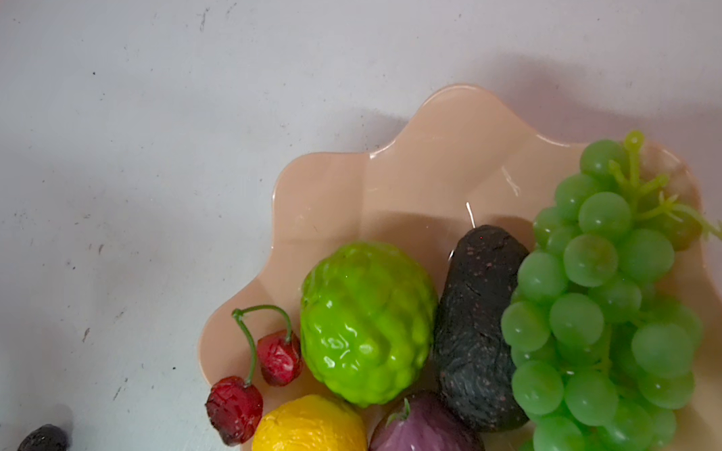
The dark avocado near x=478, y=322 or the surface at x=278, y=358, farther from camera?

the surface at x=278, y=358

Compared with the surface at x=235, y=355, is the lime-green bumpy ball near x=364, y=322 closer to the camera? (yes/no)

yes

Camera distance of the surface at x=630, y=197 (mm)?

roughly 169 mm

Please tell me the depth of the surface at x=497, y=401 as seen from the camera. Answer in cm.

roughly 18.9 cm

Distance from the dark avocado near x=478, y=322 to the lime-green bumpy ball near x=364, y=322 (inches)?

roughly 2.0 in

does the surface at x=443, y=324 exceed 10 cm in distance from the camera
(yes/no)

yes

